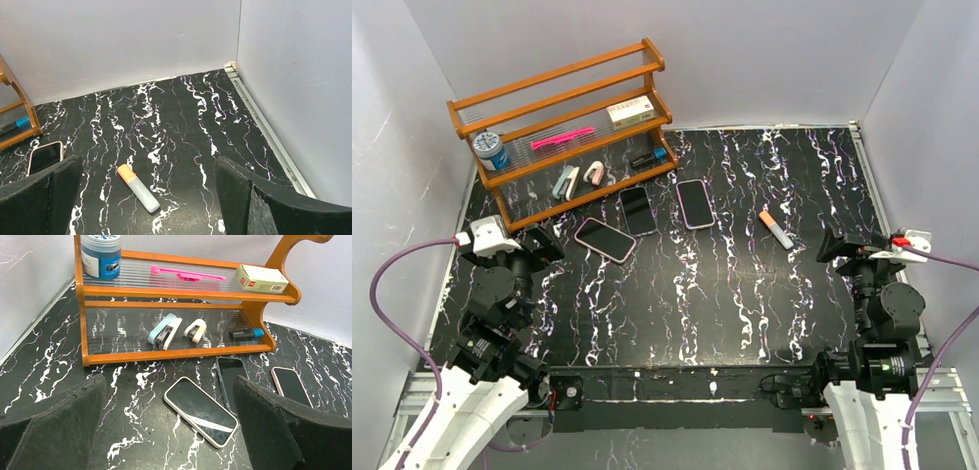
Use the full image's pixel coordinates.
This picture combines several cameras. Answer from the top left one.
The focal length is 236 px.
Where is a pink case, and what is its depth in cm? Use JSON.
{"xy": [44, 157], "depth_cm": 54.2}
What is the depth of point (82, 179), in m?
0.489
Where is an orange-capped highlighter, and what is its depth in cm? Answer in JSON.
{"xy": [139, 187], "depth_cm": 43.6}
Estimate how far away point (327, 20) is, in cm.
32.9
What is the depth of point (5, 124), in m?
0.660
